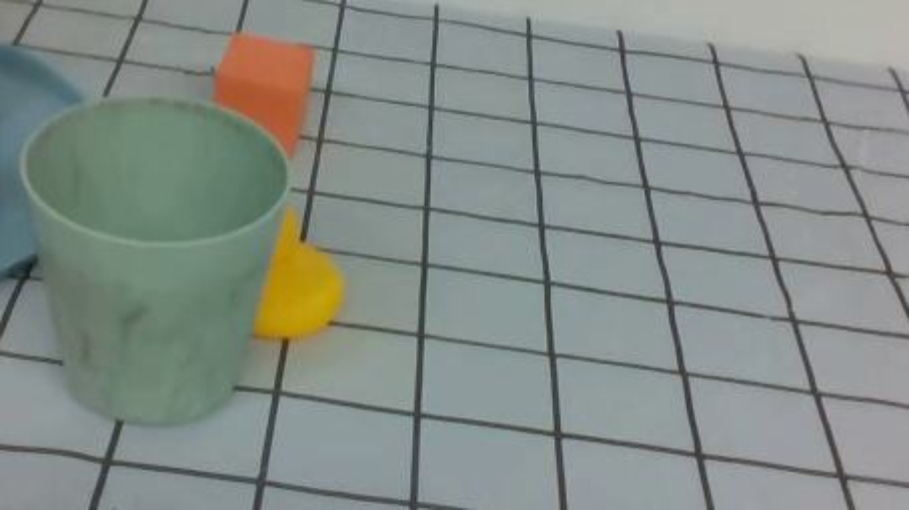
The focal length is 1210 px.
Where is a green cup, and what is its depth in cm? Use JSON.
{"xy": [157, 195], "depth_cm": 38.2}
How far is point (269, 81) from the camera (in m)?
0.447
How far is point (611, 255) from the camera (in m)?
0.451
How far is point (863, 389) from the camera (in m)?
0.417
